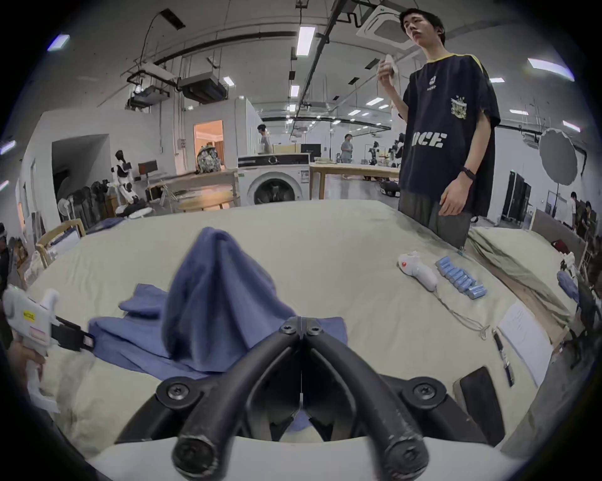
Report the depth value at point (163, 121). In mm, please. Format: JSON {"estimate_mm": 3758}
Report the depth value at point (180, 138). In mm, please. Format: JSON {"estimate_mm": 4463}
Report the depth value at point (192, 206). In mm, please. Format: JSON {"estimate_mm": 1539}
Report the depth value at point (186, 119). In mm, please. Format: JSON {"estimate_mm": 4409}
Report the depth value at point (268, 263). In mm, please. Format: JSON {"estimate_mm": 447}
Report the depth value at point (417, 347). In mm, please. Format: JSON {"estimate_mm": 215}
